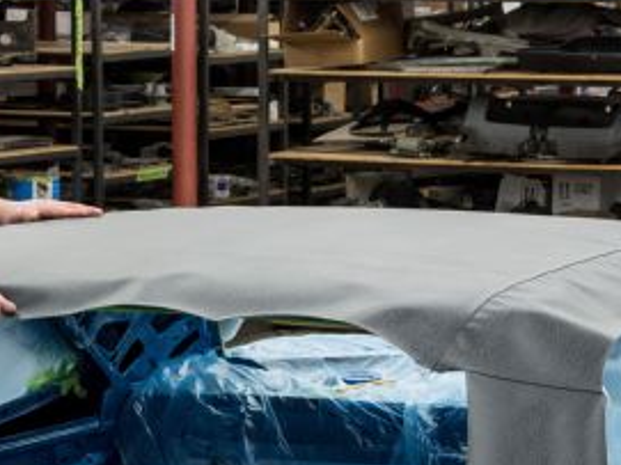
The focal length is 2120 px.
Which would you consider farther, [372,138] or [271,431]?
[372,138]

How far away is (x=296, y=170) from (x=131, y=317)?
955cm

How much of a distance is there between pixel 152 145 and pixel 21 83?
4.79 feet

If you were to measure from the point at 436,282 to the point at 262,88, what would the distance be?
844cm

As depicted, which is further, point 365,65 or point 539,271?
point 365,65

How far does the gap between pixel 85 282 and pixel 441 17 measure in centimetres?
873

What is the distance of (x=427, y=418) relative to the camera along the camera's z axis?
328 centimetres

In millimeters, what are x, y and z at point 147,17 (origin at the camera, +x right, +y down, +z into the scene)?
(-1001, -1324, 13048)

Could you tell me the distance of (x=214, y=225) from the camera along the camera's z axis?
303 cm

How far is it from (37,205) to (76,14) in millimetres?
7832

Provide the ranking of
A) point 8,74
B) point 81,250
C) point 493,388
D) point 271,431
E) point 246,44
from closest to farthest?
point 493,388 < point 81,250 < point 271,431 < point 8,74 < point 246,44

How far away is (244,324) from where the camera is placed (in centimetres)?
355

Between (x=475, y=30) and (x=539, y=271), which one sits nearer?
(x=539, y=271)

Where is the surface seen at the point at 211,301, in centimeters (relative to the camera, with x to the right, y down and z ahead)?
(-12, 8, 250)

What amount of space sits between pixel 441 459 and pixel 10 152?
7.69 m

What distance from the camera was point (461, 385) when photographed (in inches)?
134

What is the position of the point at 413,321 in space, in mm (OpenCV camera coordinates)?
(115, 100, 2362)

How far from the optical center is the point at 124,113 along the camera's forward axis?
11.9 m

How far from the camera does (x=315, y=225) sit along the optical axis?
3.02 metres

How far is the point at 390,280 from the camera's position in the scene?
2490 mm

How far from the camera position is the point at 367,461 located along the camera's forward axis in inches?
128

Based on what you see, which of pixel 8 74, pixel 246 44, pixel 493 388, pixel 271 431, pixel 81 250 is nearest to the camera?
pixel 493 388

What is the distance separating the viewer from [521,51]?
10.2 metres
